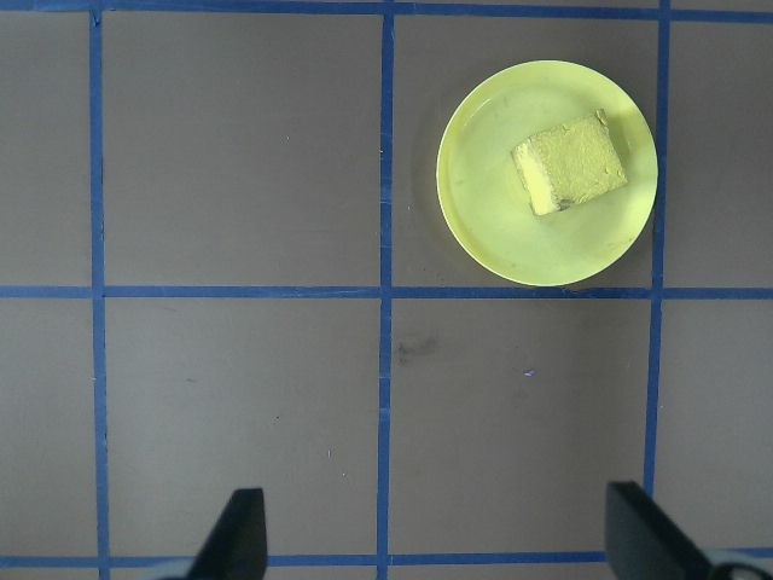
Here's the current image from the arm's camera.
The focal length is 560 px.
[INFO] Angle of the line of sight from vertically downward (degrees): 4
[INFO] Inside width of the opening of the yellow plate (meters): 0.173
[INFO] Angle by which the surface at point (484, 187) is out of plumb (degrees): 89
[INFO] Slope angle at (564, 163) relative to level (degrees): 4
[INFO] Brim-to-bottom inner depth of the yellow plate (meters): 0.014
